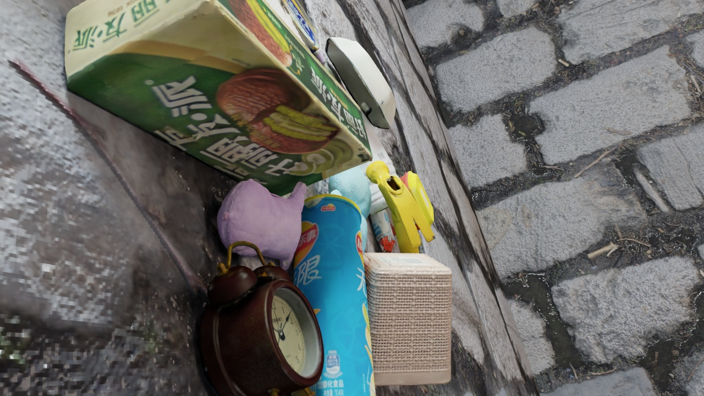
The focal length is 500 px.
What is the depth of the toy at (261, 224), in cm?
42.6
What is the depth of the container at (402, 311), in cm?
50.8
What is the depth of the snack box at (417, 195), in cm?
85.4
